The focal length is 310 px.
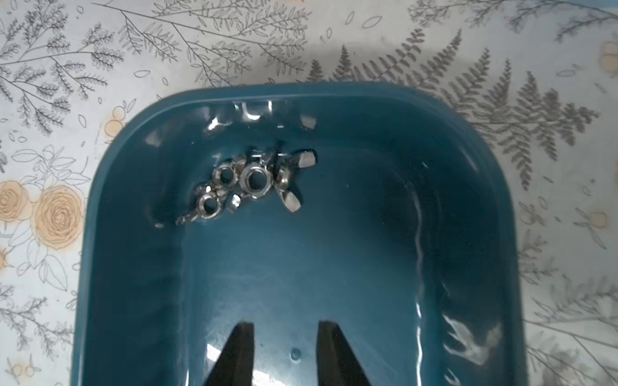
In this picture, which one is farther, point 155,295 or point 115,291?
point 155,295

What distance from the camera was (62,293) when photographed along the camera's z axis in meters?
0.193

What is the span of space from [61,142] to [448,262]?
0.246 m

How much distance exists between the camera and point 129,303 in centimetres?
14.7

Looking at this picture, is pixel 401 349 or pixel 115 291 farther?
pixel 401 349

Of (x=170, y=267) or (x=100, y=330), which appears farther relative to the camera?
(x=170, y=267)

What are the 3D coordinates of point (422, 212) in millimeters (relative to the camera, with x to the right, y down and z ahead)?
(61, 9, 175)

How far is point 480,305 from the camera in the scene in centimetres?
13.3

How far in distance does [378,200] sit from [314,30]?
10.5 cm

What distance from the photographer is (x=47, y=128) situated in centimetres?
19.7

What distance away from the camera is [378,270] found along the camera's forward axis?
0.178 metres

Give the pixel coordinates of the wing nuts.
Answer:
(250, 184)

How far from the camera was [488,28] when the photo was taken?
182 mm

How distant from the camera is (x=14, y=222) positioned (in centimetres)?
19.6

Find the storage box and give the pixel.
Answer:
[325,90]

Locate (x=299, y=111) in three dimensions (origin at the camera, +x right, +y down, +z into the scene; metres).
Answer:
(-0.005, -0.035, 0.137)

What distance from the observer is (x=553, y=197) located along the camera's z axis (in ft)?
0.581

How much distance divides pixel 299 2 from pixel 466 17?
100mm
